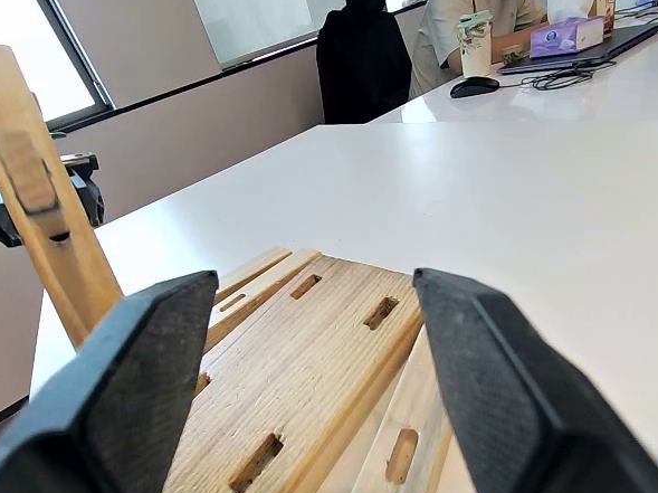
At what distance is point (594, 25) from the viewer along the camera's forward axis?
78.5 cm

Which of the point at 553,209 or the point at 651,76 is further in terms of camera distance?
the point at 651,76

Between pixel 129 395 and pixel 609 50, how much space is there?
3.384 ft

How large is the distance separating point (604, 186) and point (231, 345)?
408 millimetres

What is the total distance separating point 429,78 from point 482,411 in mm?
1336

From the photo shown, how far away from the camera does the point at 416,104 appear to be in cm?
91.0

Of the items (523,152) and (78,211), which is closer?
(78,211)

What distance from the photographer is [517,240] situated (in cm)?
33.1

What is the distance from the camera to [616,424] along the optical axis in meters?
0.049

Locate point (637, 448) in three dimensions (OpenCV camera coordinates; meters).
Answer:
(0.043, 0.028, 0.046)

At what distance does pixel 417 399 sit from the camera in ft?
0.632

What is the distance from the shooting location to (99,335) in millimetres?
64

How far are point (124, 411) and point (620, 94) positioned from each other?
772mm

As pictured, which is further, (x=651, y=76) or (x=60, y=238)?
(x=651, y=76)

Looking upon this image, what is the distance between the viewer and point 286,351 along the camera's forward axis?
243mm

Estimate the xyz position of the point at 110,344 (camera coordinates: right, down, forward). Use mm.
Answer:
(-40, 18, 62)

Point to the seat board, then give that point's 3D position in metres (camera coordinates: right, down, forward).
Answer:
(313, 362), at (-0.011, 0.079, 0.227)

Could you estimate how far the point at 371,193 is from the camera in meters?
0.517
